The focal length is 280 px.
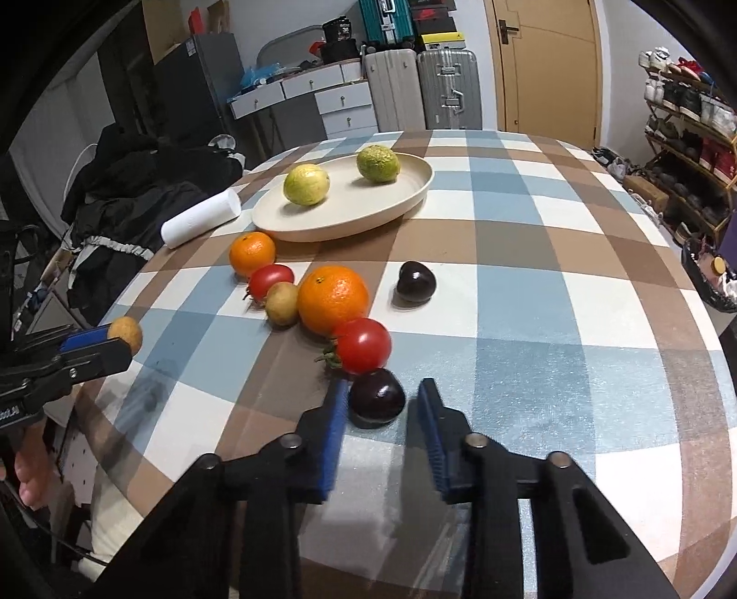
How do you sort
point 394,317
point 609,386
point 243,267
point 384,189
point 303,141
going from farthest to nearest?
1. point 303,141
2. point 384,189
3. point 243,267
4. point 394,317
5. point 609,386

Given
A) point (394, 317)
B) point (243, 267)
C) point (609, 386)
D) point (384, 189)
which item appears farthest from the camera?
point (384, 189)

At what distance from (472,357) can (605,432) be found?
8.4 centimetres

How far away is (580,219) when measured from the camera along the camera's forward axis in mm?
212

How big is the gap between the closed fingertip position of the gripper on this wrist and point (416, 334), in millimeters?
46

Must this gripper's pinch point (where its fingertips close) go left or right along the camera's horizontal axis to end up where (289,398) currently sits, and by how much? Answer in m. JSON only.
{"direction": "left", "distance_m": 0.051}

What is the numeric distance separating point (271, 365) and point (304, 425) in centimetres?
8.4

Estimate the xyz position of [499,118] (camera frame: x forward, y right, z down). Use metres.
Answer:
(1.632, 0.907, -1.543)

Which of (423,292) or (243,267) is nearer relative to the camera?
(423,292)

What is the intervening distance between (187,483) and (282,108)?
2.52 m

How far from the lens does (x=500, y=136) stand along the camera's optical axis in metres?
0.43

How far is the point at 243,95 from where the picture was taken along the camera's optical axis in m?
1.28

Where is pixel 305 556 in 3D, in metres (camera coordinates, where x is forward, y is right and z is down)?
(0.089, -0.034, 0.104)

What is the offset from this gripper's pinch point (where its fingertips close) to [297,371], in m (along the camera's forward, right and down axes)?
(0.028, -0.049, -0.006)

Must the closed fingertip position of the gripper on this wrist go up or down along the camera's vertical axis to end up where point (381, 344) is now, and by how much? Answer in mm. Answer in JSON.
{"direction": "up", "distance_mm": 25}

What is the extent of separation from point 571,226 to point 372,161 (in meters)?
0.22

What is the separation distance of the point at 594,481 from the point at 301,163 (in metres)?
0.58

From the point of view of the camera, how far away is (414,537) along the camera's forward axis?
3.58 inches

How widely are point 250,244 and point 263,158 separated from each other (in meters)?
2.28

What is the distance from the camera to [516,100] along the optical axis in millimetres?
1474

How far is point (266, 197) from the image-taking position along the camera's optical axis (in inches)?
11.64

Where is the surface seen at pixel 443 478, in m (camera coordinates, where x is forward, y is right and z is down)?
(0.070, 0.018, 0.045)

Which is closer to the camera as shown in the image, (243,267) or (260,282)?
(260,282)

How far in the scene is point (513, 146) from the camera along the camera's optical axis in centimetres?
37.3

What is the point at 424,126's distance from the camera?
1.43 metres

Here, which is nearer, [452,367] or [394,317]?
[452,367]

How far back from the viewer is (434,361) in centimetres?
14.6
